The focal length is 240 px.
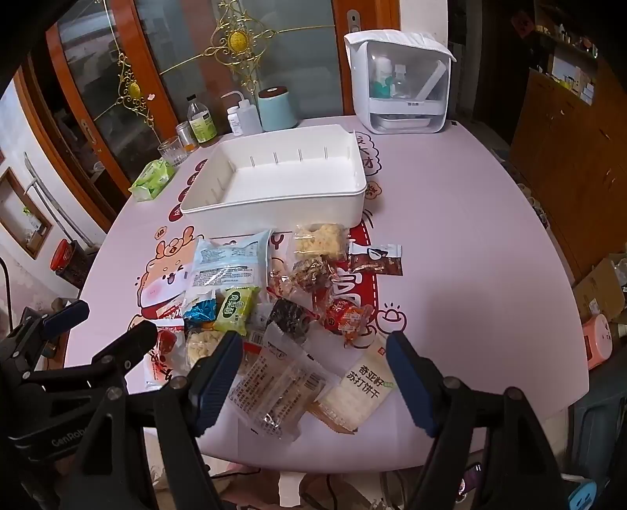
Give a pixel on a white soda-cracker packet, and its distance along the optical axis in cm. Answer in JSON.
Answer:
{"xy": [360, 388], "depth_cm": 24.7}

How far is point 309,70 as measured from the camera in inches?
21.85

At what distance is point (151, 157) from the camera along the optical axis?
0.794m

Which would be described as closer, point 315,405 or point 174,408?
point 174,408

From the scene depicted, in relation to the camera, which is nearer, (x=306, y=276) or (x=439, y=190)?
(x=306, y=276)

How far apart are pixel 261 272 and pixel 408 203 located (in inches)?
11.38

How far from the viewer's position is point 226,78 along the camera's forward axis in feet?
1.802

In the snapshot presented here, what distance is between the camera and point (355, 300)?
322 millimetres

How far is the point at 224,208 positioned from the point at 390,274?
0.269 metres

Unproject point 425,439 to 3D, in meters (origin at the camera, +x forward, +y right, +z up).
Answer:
(0.210, 0.133, -0.202)

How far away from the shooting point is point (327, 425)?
234 mm

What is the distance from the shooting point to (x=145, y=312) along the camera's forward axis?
35.4 centimetres

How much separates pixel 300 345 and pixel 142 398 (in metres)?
0.233

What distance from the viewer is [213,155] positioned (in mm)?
450

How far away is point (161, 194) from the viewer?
1.822 ft

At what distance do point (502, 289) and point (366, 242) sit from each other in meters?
0.241

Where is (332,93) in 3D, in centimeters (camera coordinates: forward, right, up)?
(62.7, 6.0, 57.4)

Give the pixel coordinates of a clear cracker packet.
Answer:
[278,388]
